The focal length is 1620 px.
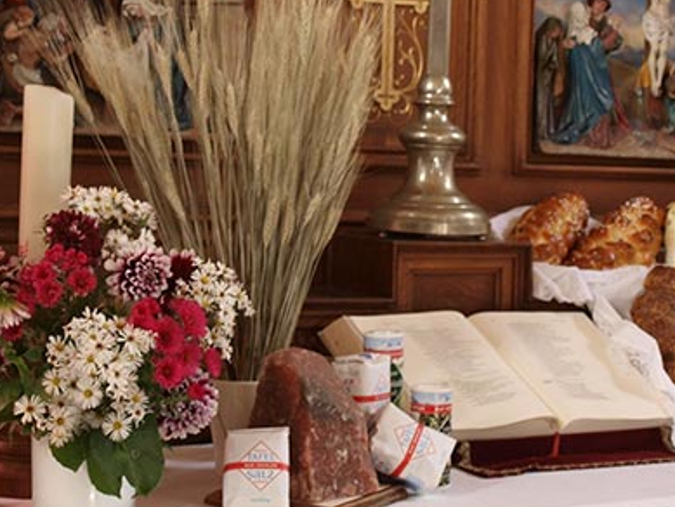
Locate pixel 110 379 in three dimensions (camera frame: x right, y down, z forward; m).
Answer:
(-0.34, 0.19, 2.45)

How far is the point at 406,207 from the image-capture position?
11.9 feet

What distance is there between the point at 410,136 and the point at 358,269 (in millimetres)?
328

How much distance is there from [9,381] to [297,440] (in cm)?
50

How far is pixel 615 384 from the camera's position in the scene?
11.3 ft

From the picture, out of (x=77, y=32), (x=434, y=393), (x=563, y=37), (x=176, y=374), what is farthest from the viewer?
(x=563, y=37)

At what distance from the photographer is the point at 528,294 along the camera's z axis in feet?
12.1

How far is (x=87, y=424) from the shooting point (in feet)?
8.22

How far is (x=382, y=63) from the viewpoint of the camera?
4.06 metres

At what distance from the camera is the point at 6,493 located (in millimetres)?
2798

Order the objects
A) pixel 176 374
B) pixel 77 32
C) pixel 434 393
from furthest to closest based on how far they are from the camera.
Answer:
pixel 77 32, pixel 434 393, pixel 176 374

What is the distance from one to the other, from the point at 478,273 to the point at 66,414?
1367mm

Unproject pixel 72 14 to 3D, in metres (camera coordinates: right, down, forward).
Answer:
(-0.59, -0.53, 3.64)

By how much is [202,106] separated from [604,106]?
149 centimetres

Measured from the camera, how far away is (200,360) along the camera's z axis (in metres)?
2.56

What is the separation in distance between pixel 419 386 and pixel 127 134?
76 centimetres

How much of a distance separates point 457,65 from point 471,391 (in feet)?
3.89

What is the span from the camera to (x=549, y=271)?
3866mm

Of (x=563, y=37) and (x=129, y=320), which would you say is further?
(x=563, y=37)

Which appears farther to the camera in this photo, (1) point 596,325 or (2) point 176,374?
(1) point 596,325

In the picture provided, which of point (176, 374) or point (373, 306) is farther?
point (373, 306)

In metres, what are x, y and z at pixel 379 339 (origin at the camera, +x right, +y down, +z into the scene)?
(0.08, 0.16, 3.01)

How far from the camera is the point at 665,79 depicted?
4.43 meters
